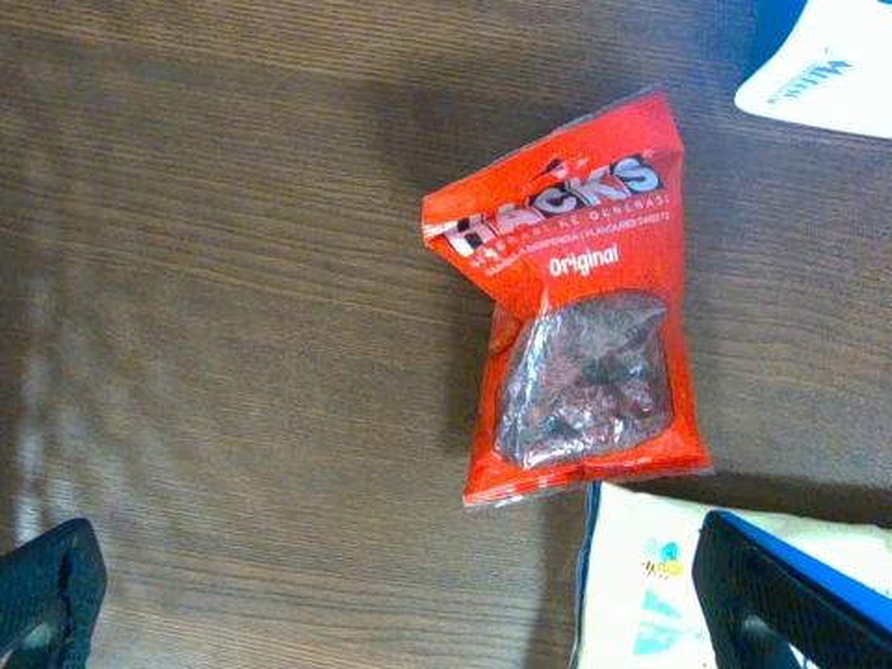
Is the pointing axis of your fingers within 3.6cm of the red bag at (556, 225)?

no

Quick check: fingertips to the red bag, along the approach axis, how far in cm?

14.6cm

